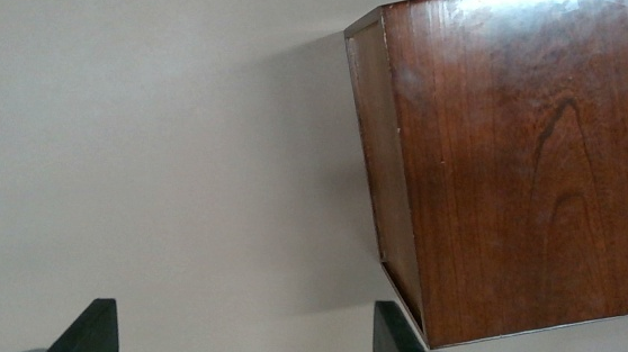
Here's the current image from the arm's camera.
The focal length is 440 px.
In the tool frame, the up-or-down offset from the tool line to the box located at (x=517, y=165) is 0.03 meters up.
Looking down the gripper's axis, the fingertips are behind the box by 0.25 meters.
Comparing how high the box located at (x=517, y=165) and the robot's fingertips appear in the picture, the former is higher.
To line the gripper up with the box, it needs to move 0.24 meters right.
